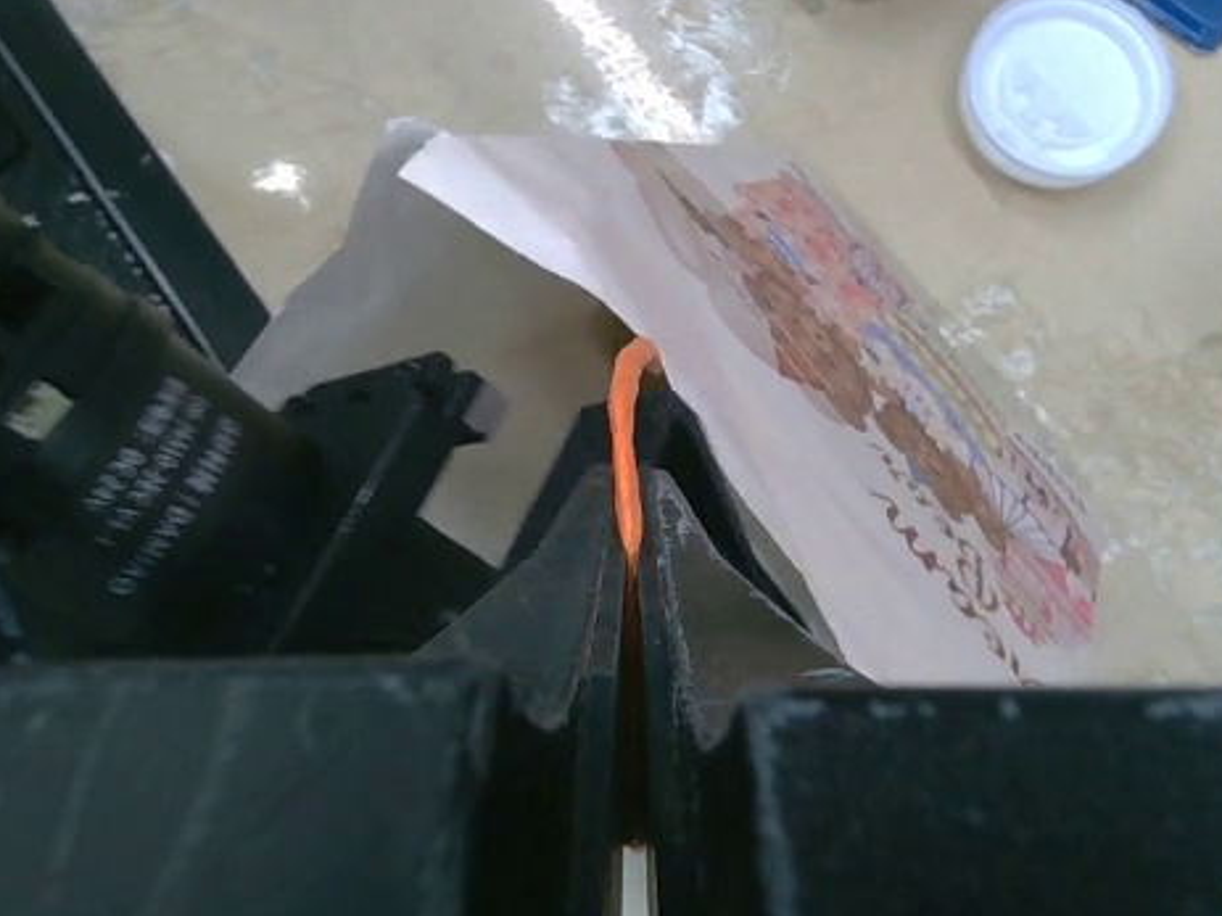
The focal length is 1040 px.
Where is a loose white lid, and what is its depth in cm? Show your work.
Location: (1064, 83)
Opposite edges: (959, 87), (1173, 87)
Span in pixels = 1173 - 959 = 214 px
Real span: about 9.6 cm
Depth = focal length * real span / span in pixels = 1040 * 9.6 / 214 = 46.7 cm
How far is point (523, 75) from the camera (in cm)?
52.2
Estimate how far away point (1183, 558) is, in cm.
46.9
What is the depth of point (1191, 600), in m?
0.47
